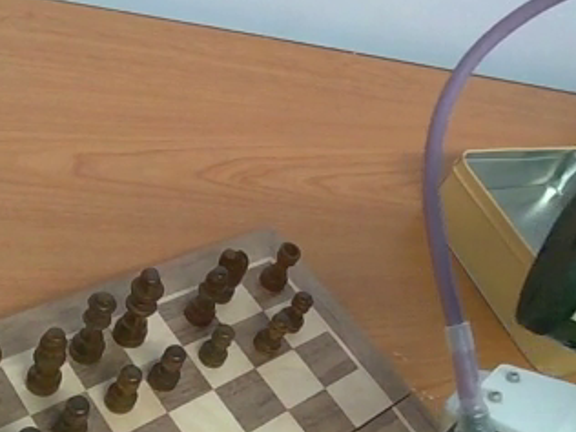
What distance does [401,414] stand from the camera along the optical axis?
0.415 m

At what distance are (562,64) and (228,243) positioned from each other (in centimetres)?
60.3

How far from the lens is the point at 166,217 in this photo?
1.583 ft

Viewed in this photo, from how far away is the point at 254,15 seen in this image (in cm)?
70.7

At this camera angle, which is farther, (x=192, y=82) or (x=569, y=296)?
(x=192, y=82)

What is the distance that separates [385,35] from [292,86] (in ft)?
0.559

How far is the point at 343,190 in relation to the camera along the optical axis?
583mm

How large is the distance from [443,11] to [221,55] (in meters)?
0.265

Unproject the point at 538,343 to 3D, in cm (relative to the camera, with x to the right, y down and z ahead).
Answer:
(18.1, 9.3, 52.4)

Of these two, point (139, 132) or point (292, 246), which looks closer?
point (292, 246)

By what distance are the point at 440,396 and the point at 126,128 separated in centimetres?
29.3

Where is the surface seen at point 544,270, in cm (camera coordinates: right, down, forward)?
(8.3, 1.8, 23.7)

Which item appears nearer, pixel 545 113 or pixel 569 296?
pixel 569 296

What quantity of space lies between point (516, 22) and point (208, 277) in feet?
0.628

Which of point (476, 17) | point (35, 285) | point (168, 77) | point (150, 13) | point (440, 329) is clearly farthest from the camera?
point (476, 17)

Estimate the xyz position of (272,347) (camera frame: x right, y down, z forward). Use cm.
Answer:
(-0.9, 7.5, 40.5)

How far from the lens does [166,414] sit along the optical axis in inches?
13.90

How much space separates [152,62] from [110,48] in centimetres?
3.6

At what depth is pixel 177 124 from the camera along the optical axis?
0.556 metres

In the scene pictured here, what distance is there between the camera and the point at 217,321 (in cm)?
40.7

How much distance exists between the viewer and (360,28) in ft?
2.487

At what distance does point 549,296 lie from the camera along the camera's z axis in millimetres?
217

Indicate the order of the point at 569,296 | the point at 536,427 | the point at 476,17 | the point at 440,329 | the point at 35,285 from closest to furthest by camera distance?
the point at 569,296 < the point at 536,427 < the point at 35,285 < the point at 440,329 < the point at 476,17
